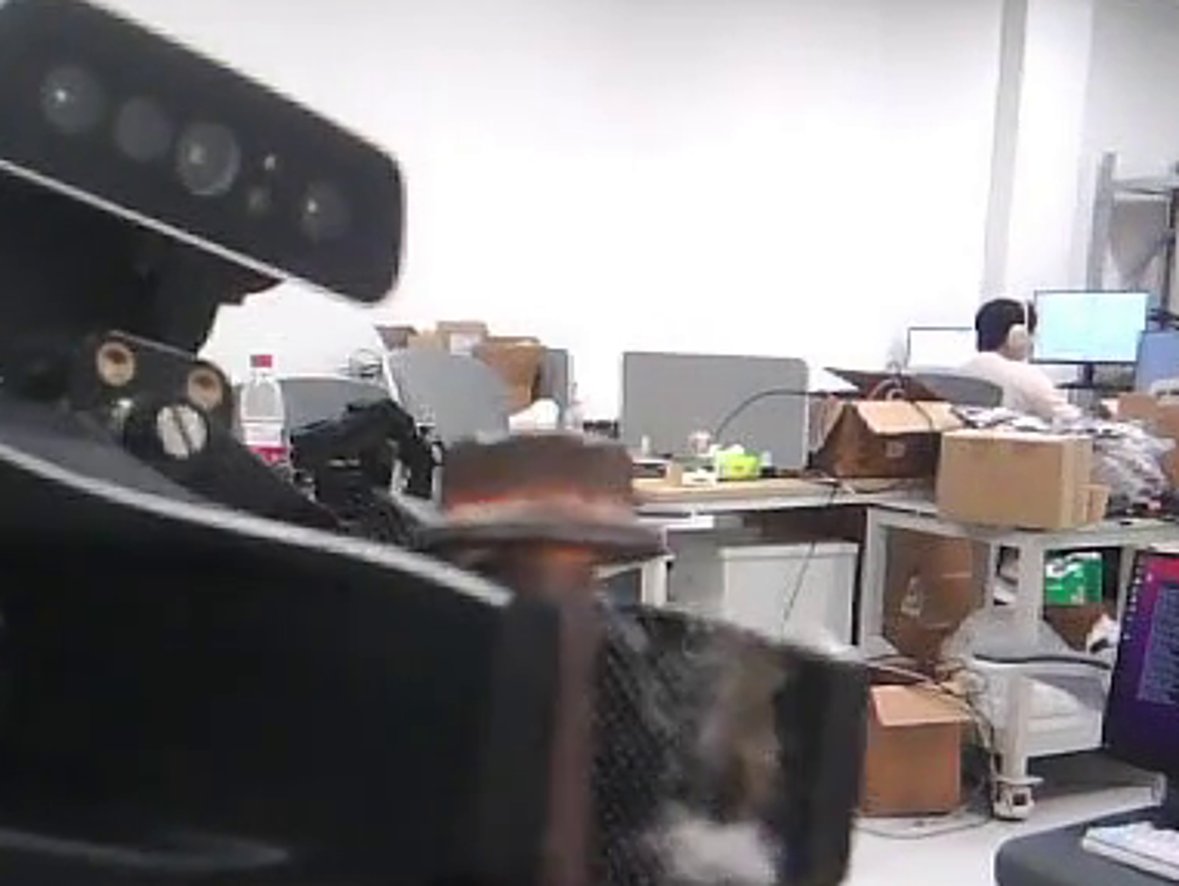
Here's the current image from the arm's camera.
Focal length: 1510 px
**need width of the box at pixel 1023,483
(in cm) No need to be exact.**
approx. 21 centimeters

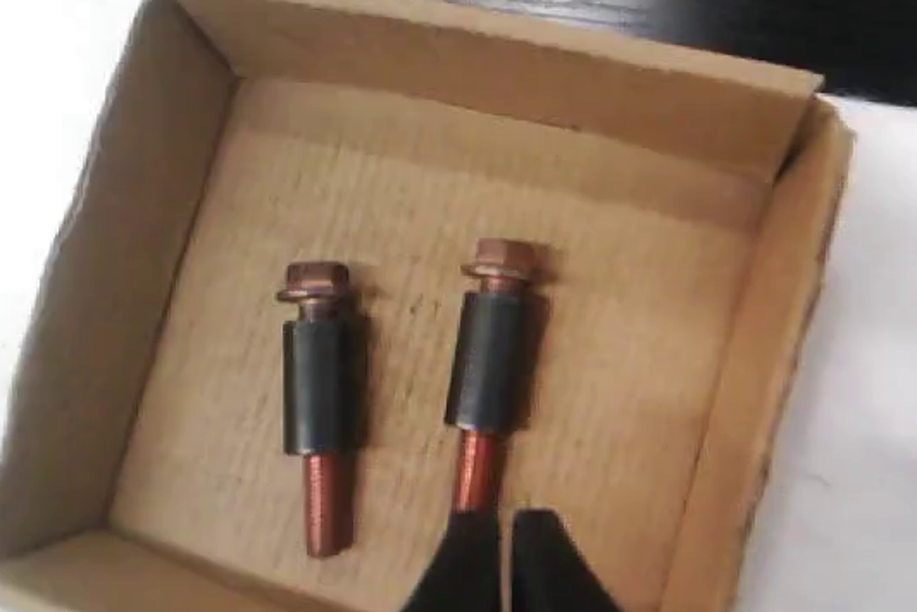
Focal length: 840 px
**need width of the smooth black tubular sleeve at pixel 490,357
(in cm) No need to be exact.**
approx. 2 centimeters

